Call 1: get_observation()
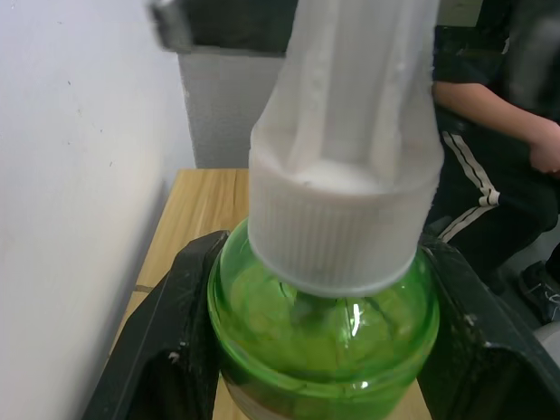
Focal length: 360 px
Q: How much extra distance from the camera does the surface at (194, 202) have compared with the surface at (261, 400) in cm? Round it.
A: 44 cm
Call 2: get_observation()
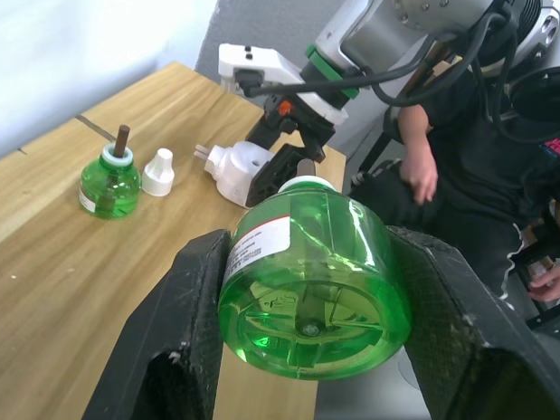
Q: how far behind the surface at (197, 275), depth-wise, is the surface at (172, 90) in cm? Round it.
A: 37 cm
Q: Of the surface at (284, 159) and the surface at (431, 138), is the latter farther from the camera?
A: Yes
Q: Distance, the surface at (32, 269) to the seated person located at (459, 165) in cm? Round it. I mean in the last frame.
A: 102 cm
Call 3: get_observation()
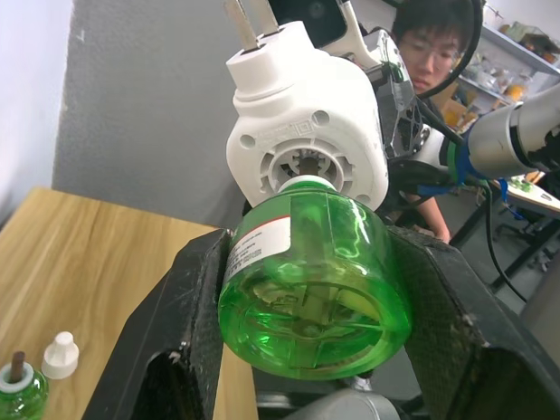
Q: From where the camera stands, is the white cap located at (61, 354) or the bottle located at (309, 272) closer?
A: The bottle
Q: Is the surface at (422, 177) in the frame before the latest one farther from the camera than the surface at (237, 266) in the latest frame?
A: Yes
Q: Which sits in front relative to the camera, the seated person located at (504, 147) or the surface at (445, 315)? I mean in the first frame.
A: The surface at (445, 315)
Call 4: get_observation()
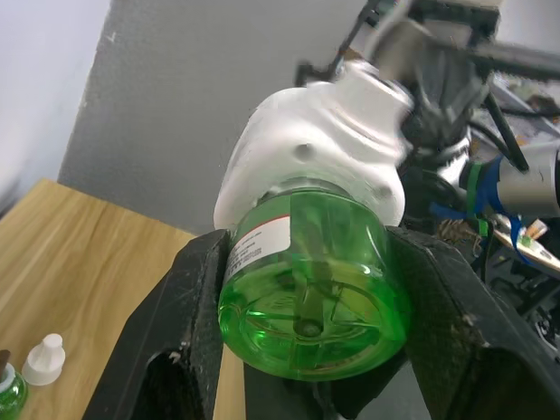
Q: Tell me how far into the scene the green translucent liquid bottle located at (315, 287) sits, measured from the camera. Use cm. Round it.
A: 7 cm
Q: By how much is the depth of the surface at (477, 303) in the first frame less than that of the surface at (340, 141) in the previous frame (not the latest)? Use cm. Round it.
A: 5 cm
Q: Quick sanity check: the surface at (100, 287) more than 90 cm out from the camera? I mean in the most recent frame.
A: No
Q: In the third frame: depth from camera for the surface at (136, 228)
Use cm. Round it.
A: 48 cm
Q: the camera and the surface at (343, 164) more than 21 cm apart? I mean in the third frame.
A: No
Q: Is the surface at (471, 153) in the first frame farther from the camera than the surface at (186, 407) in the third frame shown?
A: Yes
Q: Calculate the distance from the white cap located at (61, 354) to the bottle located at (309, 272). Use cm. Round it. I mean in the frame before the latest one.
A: 29 cm
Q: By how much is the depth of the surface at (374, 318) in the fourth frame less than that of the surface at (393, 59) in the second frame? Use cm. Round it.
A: 18 cm
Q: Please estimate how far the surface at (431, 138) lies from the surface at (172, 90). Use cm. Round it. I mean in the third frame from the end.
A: 81 cm
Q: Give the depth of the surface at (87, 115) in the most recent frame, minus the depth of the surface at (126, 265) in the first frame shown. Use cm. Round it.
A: 17 cm
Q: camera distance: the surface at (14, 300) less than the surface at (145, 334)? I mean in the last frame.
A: No
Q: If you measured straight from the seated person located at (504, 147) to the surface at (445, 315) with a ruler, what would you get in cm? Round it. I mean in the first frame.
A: 92 cm
